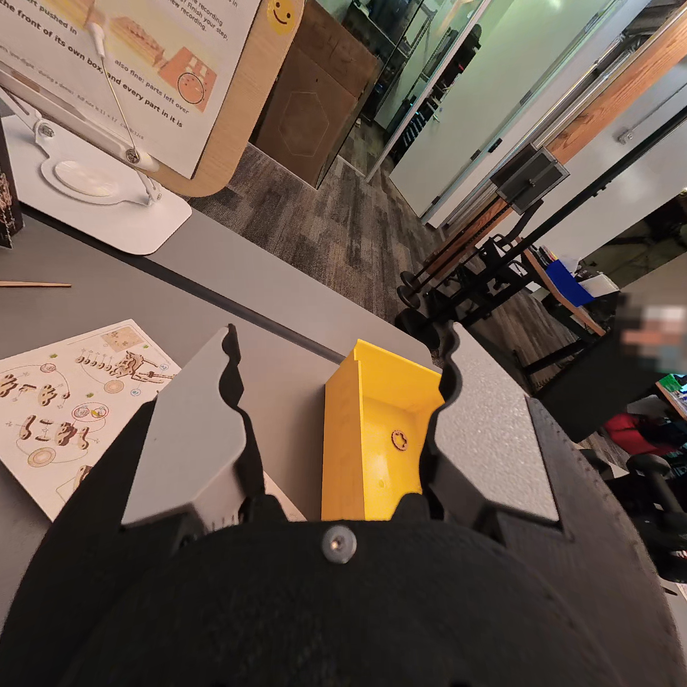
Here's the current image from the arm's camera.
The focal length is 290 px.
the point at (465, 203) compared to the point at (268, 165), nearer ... the point at (268, 165)
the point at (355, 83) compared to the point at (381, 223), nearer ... the point at (355, 83)
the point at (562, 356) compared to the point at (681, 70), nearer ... the point at (562, 356)
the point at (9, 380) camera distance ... 0.24 m
